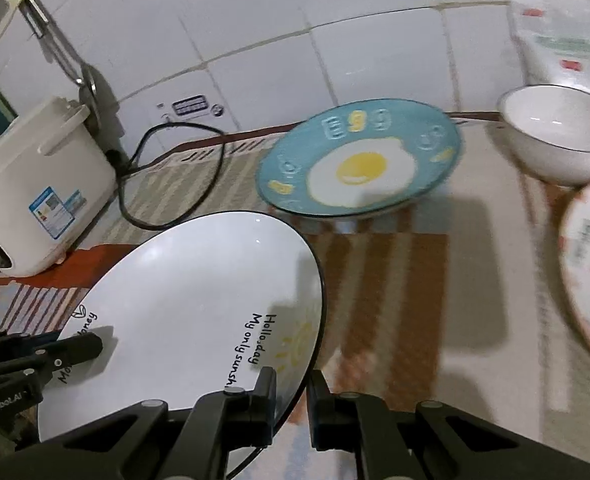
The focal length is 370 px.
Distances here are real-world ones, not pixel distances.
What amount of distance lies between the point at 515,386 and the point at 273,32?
1.413 ft

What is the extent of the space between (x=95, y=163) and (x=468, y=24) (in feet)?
1.814

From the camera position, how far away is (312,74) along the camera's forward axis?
43.4cm

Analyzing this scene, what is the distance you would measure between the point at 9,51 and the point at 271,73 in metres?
0.522

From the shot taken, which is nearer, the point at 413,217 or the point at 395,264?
the point at 395,264

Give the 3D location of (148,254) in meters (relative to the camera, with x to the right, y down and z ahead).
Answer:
(-0.102, 0.008, 0.247)

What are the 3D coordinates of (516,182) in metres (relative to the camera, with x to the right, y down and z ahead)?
(0.194, -0.057, 0.287)

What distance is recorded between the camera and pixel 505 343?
0.197 metres

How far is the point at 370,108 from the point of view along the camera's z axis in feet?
1.334

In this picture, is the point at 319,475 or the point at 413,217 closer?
the point at 319,475

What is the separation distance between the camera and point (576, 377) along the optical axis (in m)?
0.162

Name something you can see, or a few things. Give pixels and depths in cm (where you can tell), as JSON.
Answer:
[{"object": "blue plate", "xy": [358, 166], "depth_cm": 36.6}, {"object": "white rice cooker", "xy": [26, 196], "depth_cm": 42.0}, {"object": "white pouch", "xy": [564, 45]}, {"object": "white bowl", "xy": [564, 141]}]

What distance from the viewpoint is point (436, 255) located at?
264 millimetres

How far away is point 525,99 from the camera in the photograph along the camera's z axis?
28.4 centimetres

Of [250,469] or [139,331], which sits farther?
[139,331]

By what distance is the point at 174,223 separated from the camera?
42.8cm

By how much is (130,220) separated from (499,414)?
0.469 meters

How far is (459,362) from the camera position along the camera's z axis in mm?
201
